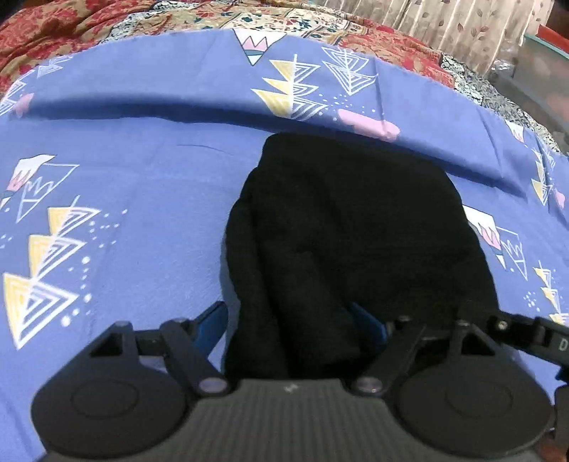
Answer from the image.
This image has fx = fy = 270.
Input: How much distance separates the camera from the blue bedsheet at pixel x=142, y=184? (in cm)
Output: I'd estimate 20.9 cm.
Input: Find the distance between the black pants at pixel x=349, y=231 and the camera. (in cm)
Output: Its depth is about 15.3 cm.
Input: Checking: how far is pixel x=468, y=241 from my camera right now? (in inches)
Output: About 6.7 in.
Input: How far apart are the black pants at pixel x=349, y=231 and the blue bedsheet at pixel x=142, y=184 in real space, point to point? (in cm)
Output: The distance is about 18.4 cm.
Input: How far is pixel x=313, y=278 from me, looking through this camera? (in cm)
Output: It's roughly 13.2 cm from the lens.
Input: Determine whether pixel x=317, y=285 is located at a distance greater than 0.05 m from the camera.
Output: Yes
